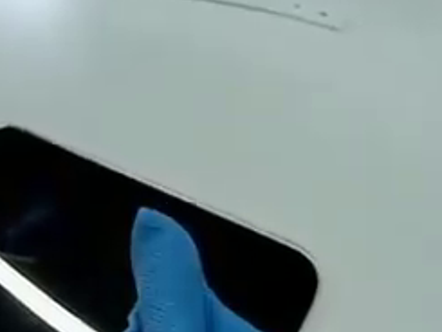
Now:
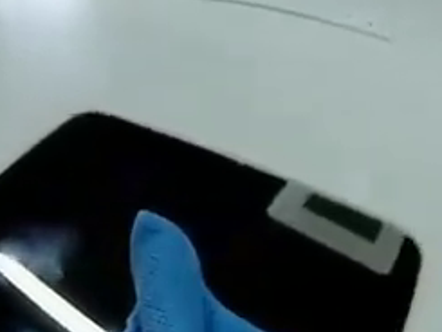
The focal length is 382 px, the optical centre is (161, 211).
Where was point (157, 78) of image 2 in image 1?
[86, 85]
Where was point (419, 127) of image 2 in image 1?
[362, 126]
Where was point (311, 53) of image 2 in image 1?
[253, 48]
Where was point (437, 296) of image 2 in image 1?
[353, 326]
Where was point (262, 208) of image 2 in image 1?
hidden
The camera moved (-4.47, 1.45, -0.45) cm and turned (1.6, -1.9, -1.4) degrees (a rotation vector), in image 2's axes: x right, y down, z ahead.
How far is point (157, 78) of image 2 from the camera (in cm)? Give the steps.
Match in image 1: (86, 85)
Lens distortion: too large to triangulate
Depth ~ 29.6 cm
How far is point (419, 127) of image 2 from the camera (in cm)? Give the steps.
Match in image 1: (362, 126)
Lens distortion: too large to triangulate
Depth ~ 22.9 cm
